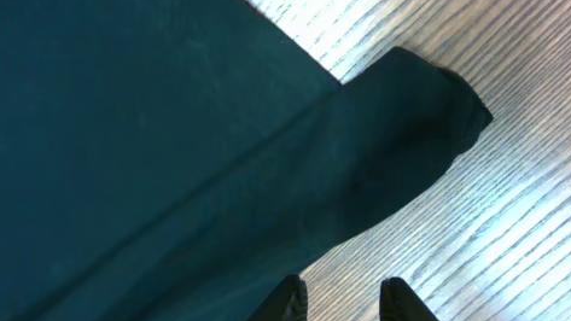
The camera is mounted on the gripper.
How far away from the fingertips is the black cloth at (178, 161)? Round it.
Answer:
Approximately 0.19 meters.
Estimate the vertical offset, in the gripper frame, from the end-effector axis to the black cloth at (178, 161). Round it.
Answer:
Down: 0.04 meters.
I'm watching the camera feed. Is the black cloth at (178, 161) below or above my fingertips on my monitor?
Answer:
Above.
